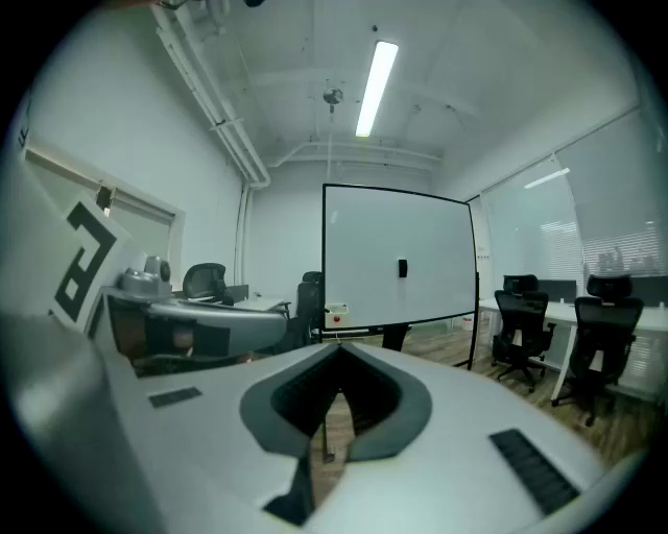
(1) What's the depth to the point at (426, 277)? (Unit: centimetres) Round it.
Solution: 91 centimetres
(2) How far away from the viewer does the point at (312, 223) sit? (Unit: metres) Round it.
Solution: 2.53 metres
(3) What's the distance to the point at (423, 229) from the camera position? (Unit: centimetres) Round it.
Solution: 93 centimetres
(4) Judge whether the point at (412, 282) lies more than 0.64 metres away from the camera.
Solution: yes
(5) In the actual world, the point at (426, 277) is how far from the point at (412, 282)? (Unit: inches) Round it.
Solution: 4 inches
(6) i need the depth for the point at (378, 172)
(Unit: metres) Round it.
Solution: 2.72 metres
